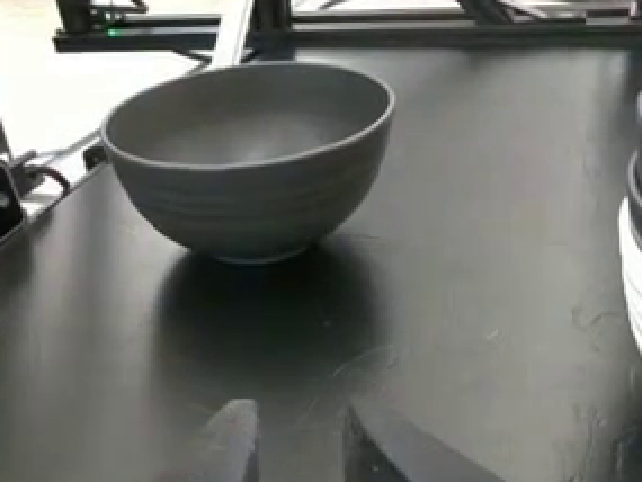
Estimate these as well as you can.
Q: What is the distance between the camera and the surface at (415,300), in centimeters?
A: About 35.2 centimeters from the camera.
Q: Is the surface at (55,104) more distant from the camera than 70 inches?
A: Yes
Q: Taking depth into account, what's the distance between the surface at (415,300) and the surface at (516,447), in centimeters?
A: Estimated: 10.0 centimeters.
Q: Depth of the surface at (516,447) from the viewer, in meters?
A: 0.266 meters from the camera.
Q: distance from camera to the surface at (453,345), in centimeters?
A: 32.0 centimeters from the camera.
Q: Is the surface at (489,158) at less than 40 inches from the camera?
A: Yes
